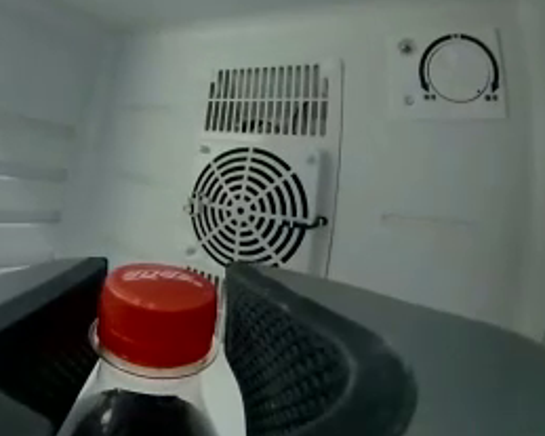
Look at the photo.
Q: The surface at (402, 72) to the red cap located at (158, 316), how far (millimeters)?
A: They're about 181 millimeters apart.
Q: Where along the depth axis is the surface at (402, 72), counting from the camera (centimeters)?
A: About 18.0 centimeters.
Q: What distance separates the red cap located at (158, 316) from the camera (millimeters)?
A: Around 80 millimeters.
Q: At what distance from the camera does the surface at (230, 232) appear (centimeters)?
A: Around 21.9 centimeters.
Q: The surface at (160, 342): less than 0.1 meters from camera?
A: Yes.
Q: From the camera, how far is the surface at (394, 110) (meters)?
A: Approximately 0.185 meters.
